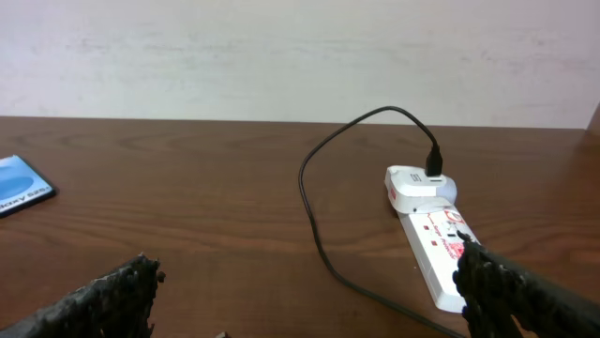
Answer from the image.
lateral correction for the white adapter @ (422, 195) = right
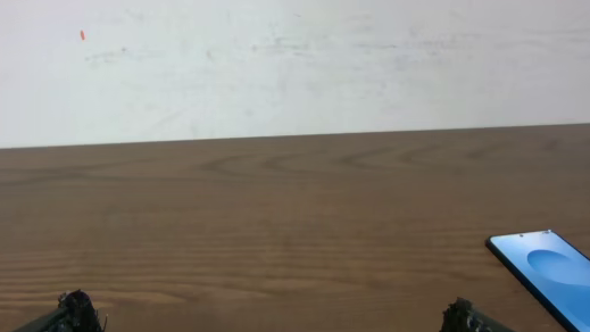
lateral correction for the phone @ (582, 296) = right
